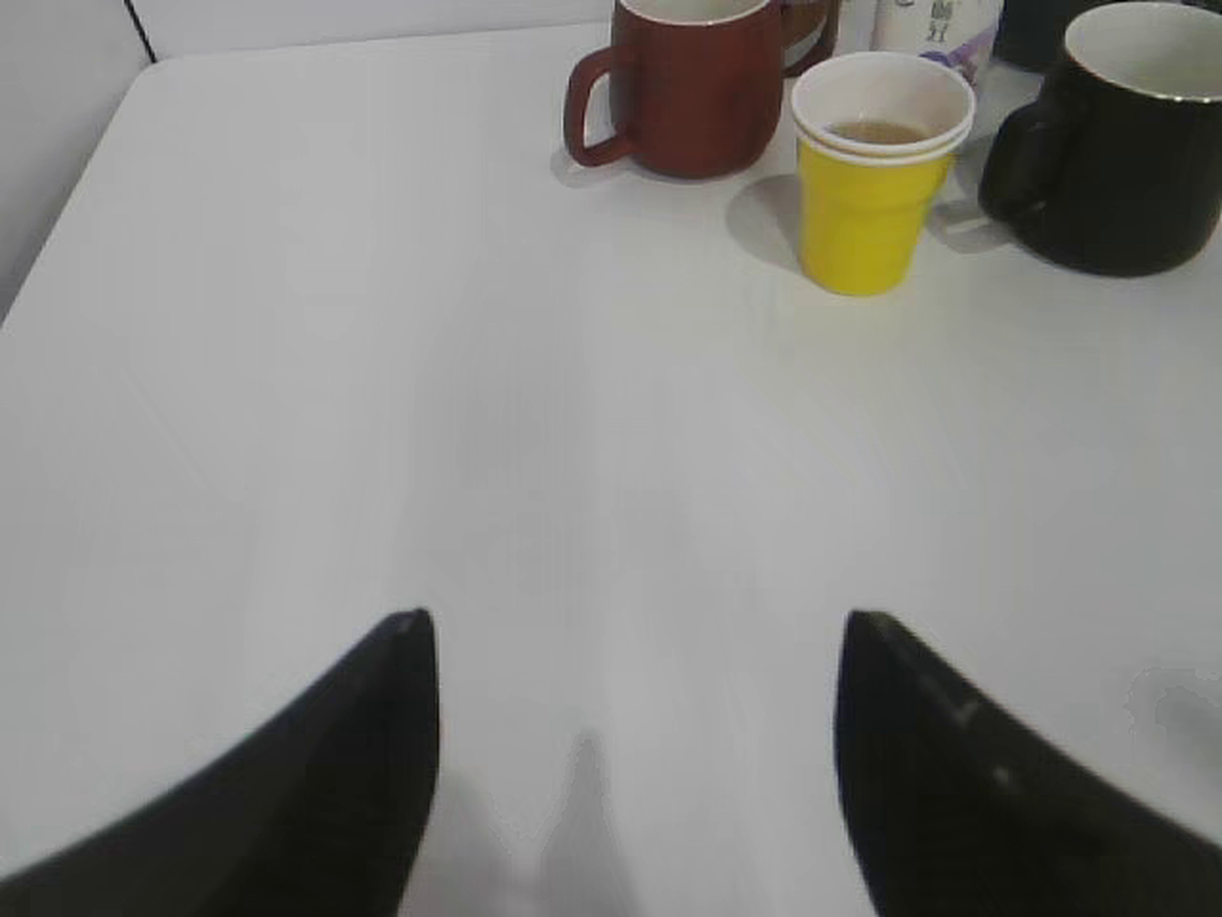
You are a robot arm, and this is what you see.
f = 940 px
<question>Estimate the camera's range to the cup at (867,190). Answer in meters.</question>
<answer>Depth: 0.372 m.</answer>
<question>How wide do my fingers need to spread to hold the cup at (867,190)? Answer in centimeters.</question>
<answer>Probably around 5.7 cm.</answer>
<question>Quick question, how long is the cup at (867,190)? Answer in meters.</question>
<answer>I make the cup at (867,190) about 0.097 m.</answer>
